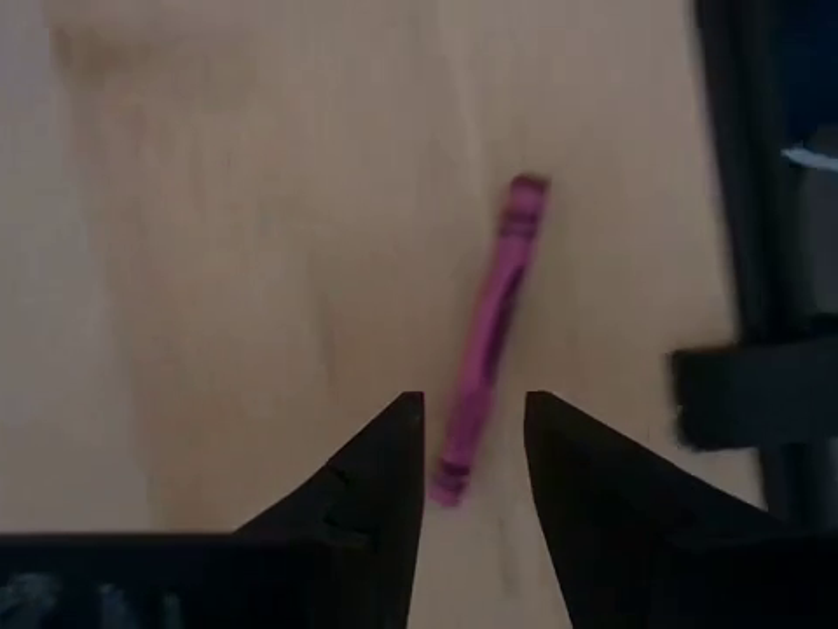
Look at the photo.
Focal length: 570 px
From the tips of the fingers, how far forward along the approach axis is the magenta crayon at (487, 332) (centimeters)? 3.3cm.
